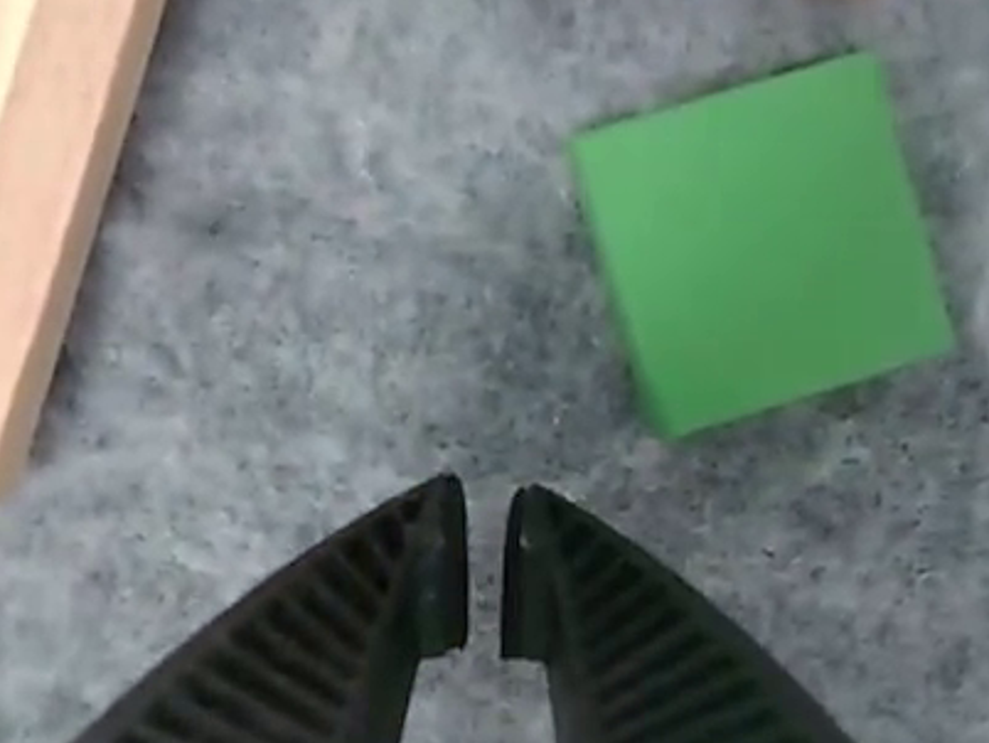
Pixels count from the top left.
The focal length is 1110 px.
Query: Holding the camera still, in which sideways direction must the green square be moved to be centred in the image?
Result: left
Query: So the gripper opens to 0.7 inches. Is the green square too wide for it? True or false?
Result: true
